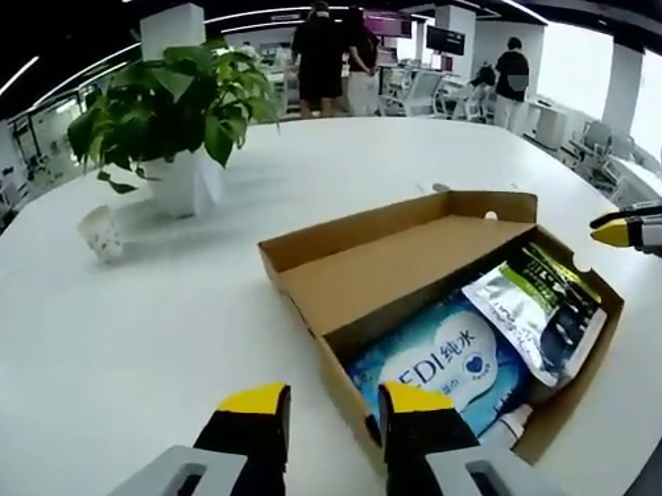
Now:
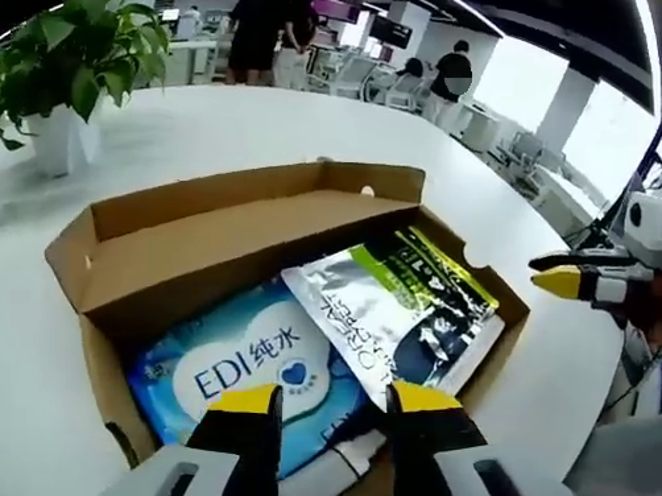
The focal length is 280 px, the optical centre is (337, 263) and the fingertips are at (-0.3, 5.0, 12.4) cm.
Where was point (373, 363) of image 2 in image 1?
[529, 348]
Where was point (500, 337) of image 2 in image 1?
[604, 324]
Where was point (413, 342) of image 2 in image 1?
[550, 332]
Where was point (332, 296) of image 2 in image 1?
[496, 303]
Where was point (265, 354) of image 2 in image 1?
[452, 352]
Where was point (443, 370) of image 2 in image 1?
[570, 352]
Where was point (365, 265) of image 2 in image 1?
[512, 279]
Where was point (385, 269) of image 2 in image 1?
[524, 280]
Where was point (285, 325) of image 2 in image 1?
[463, 329]
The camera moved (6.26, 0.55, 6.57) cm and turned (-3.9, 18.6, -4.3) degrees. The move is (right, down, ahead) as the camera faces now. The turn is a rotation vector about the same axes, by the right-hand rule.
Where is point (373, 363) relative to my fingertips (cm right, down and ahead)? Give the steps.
Match in image 1: (529, 348)
Lens distortion: too large to triangulate
Depth by eye ≈ 15.5 cm
Right of the camera ≈ 2.1 cm
Down from the camera ≈ 5.8 cm
Offset = (right, down, depth) - fingertips = (2.1, 5.8, 15.5) - (-0.3, 5.0, 12.4) = (2.4, 0.8, 3.1) cm
Between the fingers? no
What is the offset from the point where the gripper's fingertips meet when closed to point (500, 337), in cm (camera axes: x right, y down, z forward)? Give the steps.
Match in image 1: (604, 324)
Lens distortion: too large to triangulate
Depth by eye ≈ 21.2 cm
Right of the camera ≈ 14.5 cm
Down from the camera ≈ 6.5 cm
Offset = (right, down, depth) - fingertips = (14.5, 6.5, 21.2) - (-0.3, 5.0, 12.4) = (14.8, 1.5, 8.8) cm
Between the fingers? no
